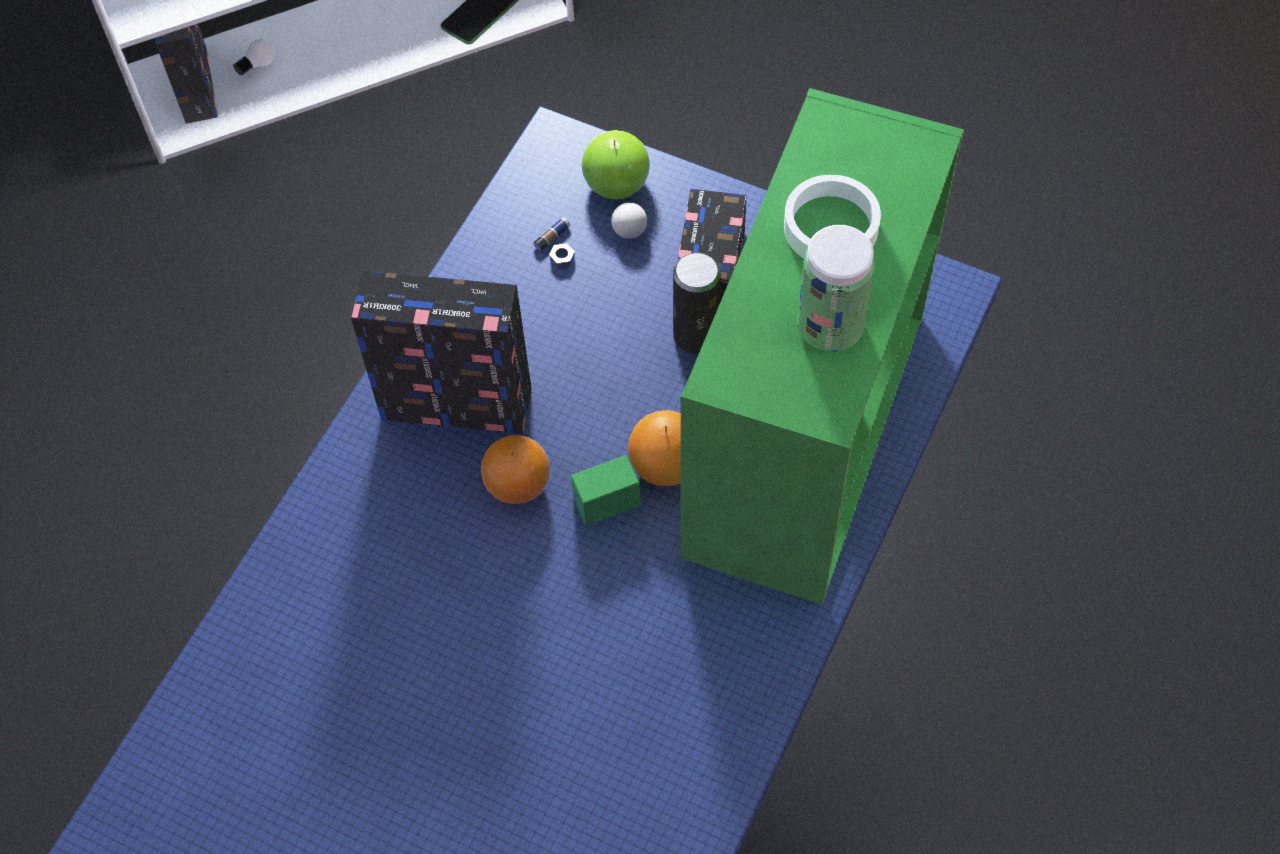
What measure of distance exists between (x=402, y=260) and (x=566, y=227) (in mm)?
966

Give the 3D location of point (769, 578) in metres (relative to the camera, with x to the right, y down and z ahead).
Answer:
(0.138, 0.161, 1.855)

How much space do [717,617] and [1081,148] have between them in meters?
1.595

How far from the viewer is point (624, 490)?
1.881 m

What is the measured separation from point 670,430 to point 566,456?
0.141m

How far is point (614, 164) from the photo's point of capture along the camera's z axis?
81.69 inches

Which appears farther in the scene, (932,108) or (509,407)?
(932,108)

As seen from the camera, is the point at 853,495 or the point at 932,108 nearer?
the point at 853,495

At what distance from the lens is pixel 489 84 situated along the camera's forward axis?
3209 mm

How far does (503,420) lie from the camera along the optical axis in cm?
195.2

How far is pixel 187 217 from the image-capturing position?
120.92 inches

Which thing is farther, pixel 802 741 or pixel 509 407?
pixel 802 741

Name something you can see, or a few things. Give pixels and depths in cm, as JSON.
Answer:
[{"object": "box", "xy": [444, 351], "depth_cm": 183.9}, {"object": "block", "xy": [606, 490], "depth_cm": 187.5}]

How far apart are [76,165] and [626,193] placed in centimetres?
144.8

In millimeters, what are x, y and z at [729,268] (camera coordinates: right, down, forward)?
(102, -181, 1991)

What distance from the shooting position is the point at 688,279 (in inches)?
75.32

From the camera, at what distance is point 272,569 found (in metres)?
1.897

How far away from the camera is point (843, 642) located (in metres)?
2.648
